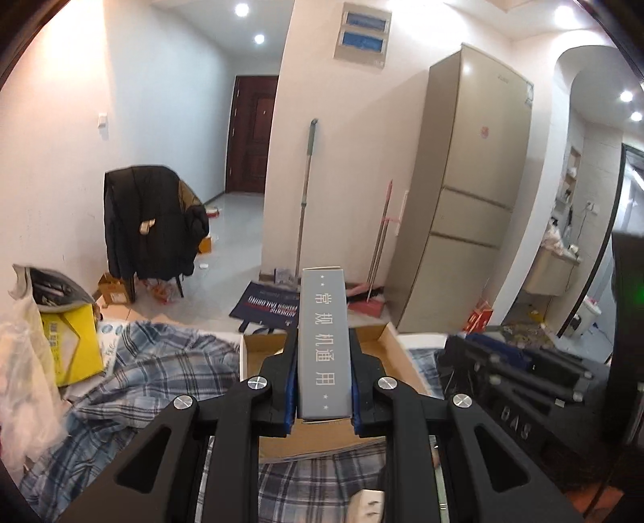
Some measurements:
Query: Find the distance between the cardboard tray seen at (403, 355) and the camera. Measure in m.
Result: The cardboard tray seen at (403, 355) sits about 0.353 meters away.
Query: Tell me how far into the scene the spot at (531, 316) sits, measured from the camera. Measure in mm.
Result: The spot at (531, 316) sits about 1929 millimeters away.
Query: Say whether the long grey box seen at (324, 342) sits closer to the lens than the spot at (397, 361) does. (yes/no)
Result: Yes.
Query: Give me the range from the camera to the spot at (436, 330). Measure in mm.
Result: The depth is 1516 millimeters.
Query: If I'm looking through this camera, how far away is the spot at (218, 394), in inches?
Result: Depth: 11.1 inches.
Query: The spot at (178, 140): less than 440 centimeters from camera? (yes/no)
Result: Yes.
